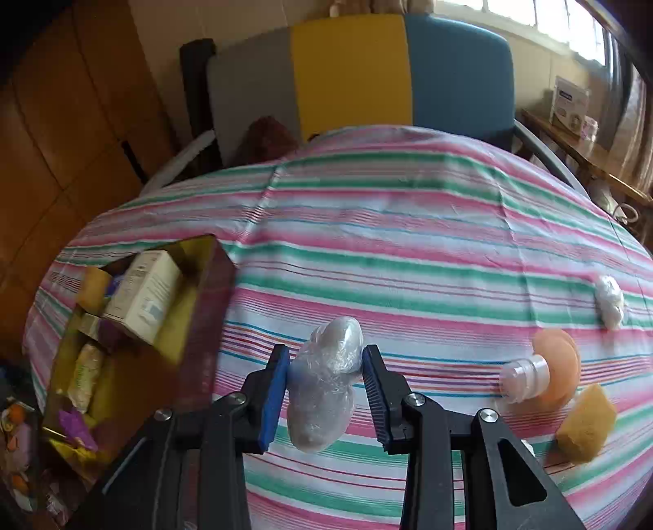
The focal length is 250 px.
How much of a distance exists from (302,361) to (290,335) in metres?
0.115

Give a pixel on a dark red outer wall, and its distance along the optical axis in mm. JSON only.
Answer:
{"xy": [206, 326], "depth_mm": 198}

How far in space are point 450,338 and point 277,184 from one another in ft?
1.064

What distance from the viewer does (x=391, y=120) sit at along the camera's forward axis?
26.32 inches

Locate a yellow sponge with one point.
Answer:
(586,424)

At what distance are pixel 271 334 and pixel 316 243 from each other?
11.8 cm

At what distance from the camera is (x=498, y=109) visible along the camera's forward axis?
515 millimetres

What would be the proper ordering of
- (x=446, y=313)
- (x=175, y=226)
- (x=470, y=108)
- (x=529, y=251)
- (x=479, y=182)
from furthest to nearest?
(x=470, y=108)
(x=175, y=226)
(x=479, y=182)
(x=529, y=251)
(x=446, y=313)

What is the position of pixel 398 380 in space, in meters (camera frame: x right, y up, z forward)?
(0.029, -0.037, 0.090)

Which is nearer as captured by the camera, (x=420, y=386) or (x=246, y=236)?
(x=420, y=386)

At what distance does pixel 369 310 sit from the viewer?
0.745ft

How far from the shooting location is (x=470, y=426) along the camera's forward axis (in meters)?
0.063

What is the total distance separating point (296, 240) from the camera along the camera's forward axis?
289mm

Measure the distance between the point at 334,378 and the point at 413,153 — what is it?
0.332 meters

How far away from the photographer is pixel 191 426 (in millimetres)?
63

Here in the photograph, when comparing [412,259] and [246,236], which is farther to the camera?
[246,236]

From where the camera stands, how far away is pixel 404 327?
213 millimetres

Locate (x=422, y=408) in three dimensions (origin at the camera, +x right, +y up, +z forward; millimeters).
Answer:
(31, -40, 70)

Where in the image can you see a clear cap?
[539, 373]

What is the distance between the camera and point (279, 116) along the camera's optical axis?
28.94 inches
